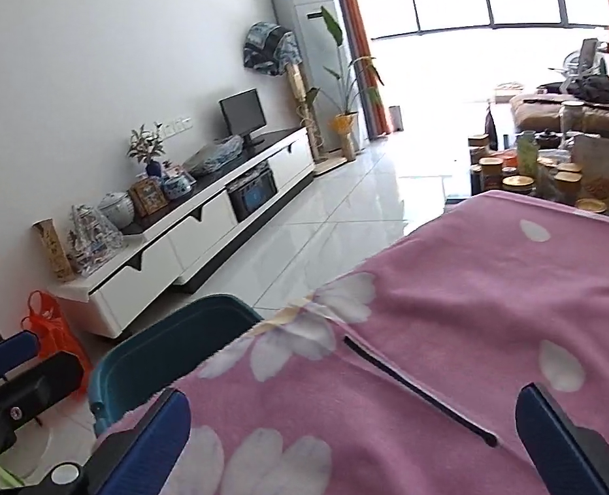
the depth at the surface at column 114, row 129 (m)? No need to be exact. Digits only.
1.9
Check whether the distance from the camera to the surface at column 497, row 304 exceeds 0.1 m.
yes
What's the depth of the surface at column 108, row 317 in this frame (m)? No need to be exact. Digits only.
1.5
Which is nearer in depth, the surface at column 387, row 433 or the surface at column 568, row 3?
surface at column 387, row 433
how far away is the surface at column 110, row 184 from the camera in this shot
Answer in m. No need to be exact. Digits only.
1.9
Tell me the distance from the viewpoint to the surface at column 358, row 371. Answer in m. No need to be exact. Digits only.
0.2
